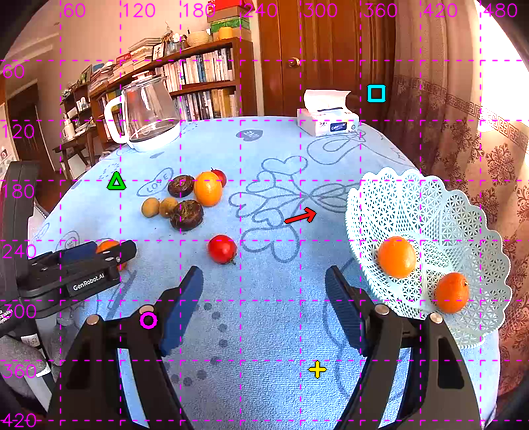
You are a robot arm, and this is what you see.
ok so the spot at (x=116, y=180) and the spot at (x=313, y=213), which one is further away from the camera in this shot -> The spot at (x=116, y=180)
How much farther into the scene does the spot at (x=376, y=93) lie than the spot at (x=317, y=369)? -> 0.795 m
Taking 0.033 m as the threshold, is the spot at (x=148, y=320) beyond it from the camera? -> Yep
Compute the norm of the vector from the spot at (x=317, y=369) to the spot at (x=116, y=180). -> 0.444 m
